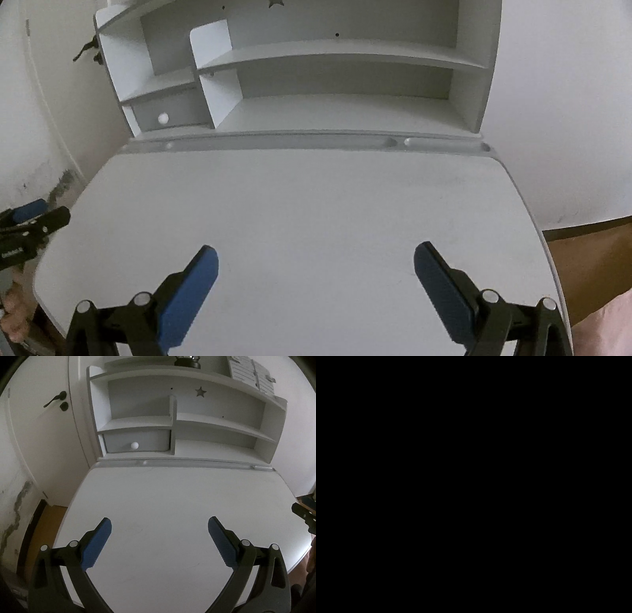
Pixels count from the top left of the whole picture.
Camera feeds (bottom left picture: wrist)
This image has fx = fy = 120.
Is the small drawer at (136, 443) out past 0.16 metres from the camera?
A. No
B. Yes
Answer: B
